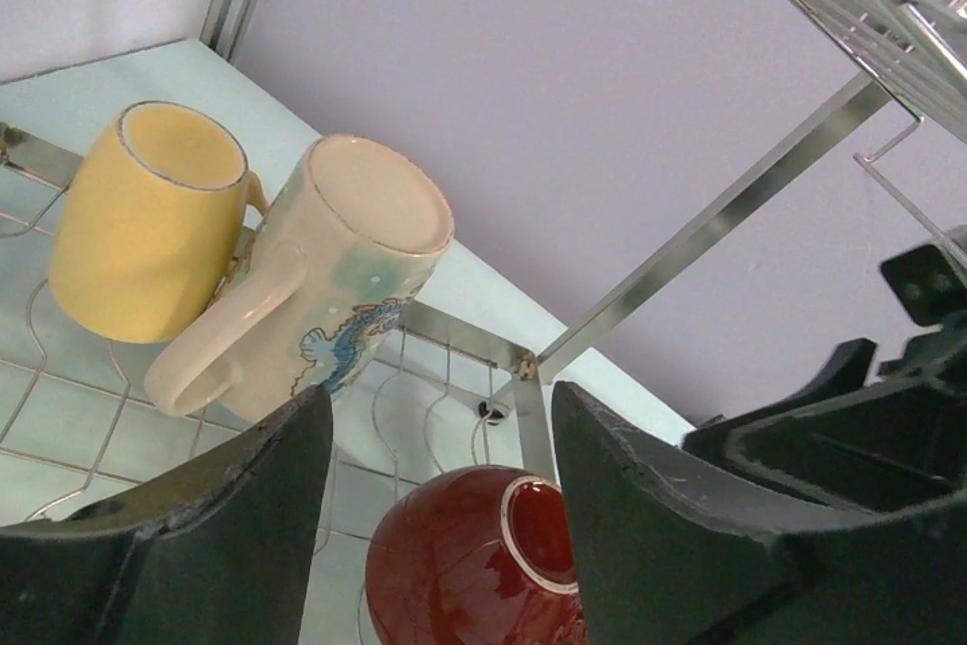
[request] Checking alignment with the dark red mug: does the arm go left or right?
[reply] right
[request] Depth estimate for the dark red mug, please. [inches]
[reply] 10.0 inches
